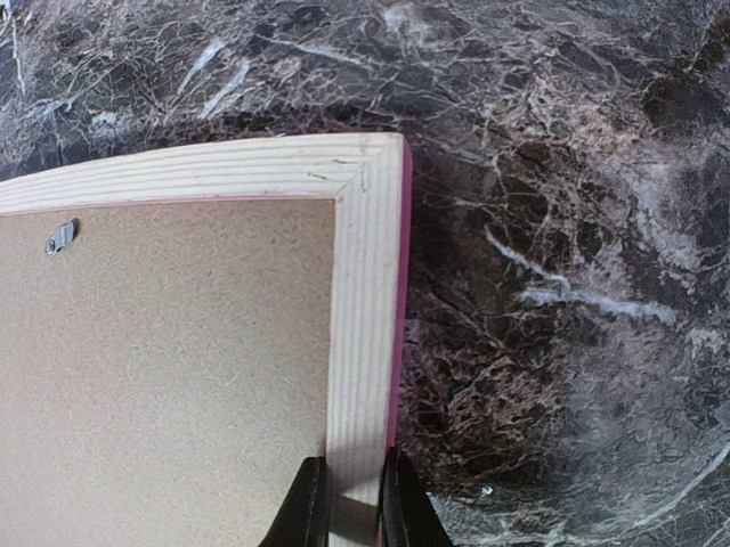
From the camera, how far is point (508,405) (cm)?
9.5 cm or so.
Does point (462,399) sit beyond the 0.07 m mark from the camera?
yes
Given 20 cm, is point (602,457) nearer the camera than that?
yes
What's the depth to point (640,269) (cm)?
About 8.4 cm.
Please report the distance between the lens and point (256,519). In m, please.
The depth is 0.101 m.
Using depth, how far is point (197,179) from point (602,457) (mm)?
Estimated: 133 mm.
